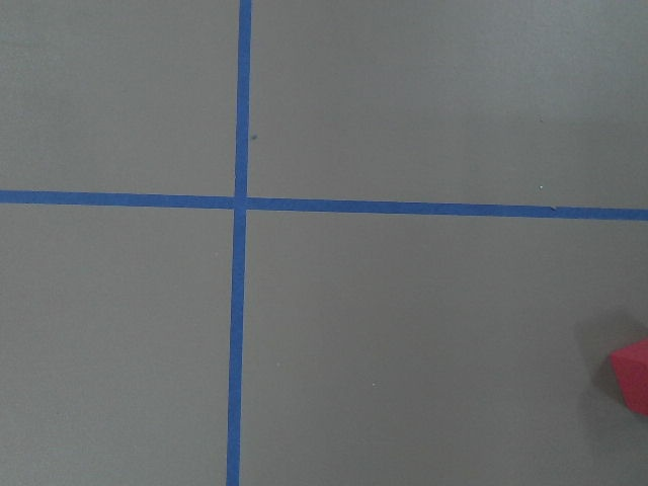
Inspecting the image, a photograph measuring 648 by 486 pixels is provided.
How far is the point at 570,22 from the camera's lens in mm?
418

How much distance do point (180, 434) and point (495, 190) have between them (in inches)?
12.91

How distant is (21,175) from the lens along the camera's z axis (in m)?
0.371

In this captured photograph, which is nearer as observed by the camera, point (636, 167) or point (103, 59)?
point (103, 59)

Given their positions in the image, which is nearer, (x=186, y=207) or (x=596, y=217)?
(x=186, y=207)

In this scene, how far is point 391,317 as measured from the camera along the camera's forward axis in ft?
1.280

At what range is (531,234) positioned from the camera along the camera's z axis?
15.92 inches

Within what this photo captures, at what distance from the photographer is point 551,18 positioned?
0.417 m

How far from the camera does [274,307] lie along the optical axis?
15.06 inches

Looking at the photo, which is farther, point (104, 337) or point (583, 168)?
point (583, 168)

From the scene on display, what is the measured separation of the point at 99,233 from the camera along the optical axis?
14.72 inches

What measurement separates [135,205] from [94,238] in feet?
0.134

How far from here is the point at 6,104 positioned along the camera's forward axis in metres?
0.373

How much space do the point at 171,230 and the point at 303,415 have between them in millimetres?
183

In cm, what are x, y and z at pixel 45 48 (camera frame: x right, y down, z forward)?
(-22.5, -15.9, 37.8)

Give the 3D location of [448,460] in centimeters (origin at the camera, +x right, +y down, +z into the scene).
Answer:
(10.2, 17.8, 38.8)

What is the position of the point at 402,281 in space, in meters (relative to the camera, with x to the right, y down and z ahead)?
(0.066, 0.031, 0.393)

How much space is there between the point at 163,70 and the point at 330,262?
0.209m

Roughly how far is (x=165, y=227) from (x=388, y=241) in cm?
18.2

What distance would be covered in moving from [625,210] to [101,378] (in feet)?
1.514

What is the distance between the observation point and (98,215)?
1.229 ft
